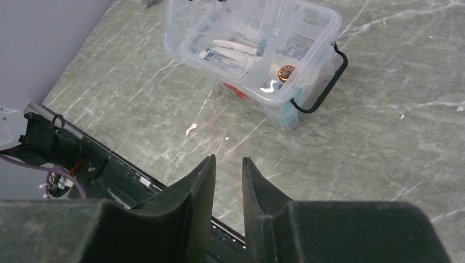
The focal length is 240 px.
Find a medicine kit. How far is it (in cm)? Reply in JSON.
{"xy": [259, 43], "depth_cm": 34.5}
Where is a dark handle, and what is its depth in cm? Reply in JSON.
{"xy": [312, 109], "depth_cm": 34.1}
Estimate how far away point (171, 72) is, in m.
0.557
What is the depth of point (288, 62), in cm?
33.7
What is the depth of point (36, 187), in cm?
57.0
